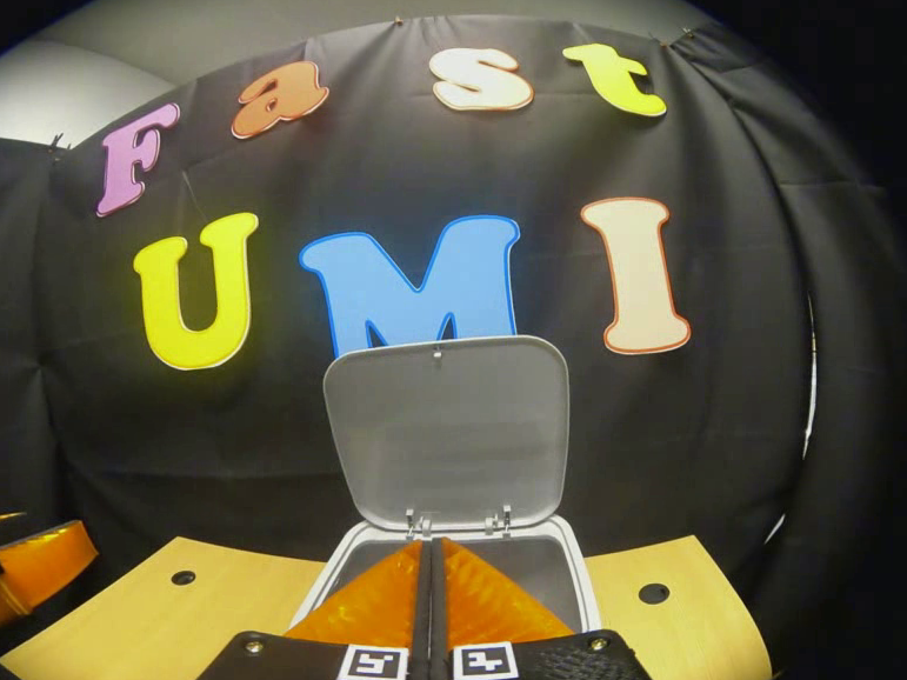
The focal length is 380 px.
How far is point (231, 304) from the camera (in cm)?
54.8
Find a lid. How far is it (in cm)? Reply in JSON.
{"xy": [448, 406], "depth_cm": 28.5}
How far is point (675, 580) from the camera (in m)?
0.451
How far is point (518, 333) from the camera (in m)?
0.548
